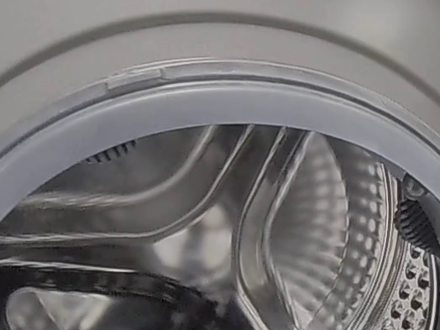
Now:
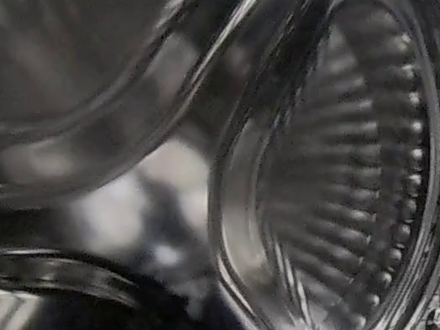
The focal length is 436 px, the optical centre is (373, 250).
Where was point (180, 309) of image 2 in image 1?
[211, 310]
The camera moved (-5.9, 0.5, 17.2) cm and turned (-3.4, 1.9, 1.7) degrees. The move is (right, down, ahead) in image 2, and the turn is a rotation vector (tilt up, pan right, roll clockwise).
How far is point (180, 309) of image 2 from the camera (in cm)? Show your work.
Match in image 1: (211, 310)
Lens distortion: too large to triangulate
Depth by eye: about 29.8 cm
